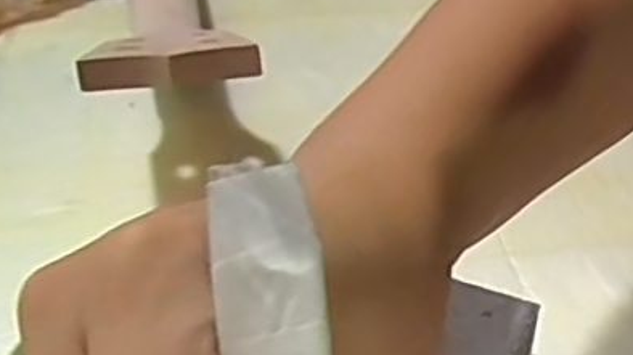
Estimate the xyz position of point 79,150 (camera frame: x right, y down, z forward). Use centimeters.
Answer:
(-11.0, -1.2, 44.1)

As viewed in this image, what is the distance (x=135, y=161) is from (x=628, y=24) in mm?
257

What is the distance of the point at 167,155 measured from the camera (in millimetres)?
434

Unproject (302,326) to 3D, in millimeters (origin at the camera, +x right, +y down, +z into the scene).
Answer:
(-2, 18, 108)

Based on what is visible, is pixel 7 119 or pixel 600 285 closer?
pixel 600 285

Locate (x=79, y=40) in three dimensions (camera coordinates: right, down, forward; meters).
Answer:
(-0.137, -0.078, 0.551)

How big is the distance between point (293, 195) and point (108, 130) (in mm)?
363

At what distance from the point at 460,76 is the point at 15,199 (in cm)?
25.2

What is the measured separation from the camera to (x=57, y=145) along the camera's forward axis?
44.0cm

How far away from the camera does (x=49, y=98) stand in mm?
471

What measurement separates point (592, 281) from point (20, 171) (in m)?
0.255

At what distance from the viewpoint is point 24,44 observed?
552 millimetres

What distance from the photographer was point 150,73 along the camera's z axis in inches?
13.41

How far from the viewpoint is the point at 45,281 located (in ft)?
0.469

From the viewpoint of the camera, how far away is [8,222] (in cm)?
39.2

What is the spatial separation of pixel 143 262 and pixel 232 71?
0.232 meters

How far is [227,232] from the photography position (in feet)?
0.380

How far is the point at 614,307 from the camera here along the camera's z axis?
0.340 meters
